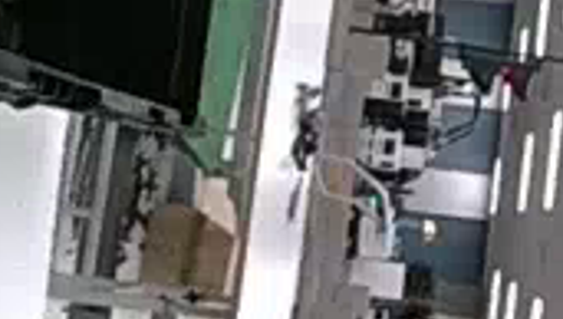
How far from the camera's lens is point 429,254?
12.979m

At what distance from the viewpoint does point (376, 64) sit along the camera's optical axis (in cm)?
707.0

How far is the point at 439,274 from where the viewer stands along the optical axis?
12904 mm

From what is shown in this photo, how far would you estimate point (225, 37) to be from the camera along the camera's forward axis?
2957 millimetres

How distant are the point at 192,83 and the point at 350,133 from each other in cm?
767.3

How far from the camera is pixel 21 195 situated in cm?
60.3

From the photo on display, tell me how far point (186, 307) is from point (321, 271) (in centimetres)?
586.3

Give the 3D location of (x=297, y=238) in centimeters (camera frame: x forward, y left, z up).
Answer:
(185.5, -4.9, -20.4)

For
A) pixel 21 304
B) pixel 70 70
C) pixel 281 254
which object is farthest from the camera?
pixel 281 254

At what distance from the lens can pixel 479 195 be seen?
12.791m

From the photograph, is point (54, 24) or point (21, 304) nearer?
point (54, 24)

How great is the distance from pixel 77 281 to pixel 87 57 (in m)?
1.291

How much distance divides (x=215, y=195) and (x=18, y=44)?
2759mm

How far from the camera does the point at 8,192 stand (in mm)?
586

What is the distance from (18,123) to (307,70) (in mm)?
1191

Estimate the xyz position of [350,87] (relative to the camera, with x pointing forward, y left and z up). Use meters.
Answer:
(7.887, -0.784, 0.798)

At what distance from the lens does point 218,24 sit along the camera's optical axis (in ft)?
9.395

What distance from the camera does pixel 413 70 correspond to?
9.793m

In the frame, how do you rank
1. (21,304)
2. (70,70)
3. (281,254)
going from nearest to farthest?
(70,70) → (21,304) → (281,254)

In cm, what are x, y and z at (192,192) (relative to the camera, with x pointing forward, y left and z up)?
(317.9, 36.4, -14.3)

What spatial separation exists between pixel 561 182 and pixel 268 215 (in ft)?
23.907
